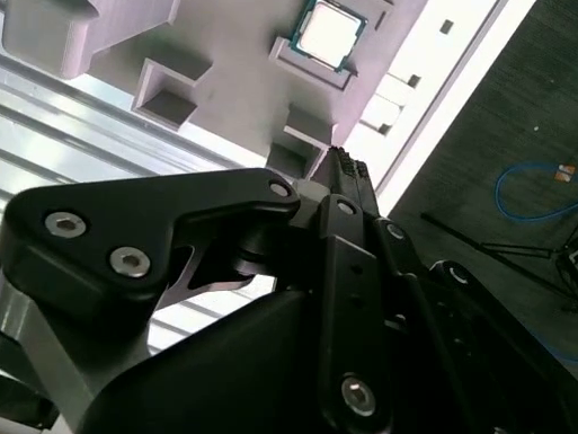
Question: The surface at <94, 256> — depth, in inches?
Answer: 2.9

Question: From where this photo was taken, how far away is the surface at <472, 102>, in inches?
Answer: 44.9

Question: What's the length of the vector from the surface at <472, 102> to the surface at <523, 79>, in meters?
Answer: 0.131

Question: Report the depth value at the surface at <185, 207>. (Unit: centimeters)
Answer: 9.5

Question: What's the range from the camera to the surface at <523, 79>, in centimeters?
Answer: 109.2

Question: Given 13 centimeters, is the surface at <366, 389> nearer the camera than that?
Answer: Yes.

